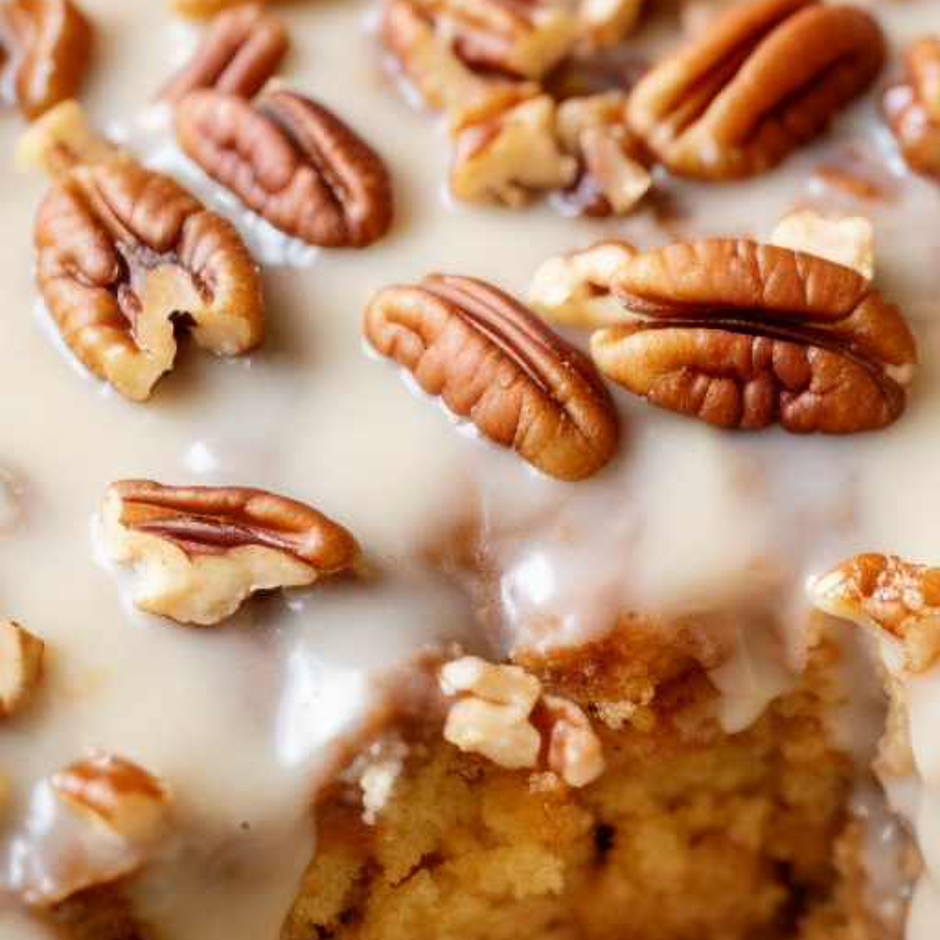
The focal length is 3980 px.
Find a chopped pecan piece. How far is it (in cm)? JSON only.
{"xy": [756, 339], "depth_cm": 36.0}
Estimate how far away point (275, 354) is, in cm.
36.1
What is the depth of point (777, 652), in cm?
36.0
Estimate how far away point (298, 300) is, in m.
0.365
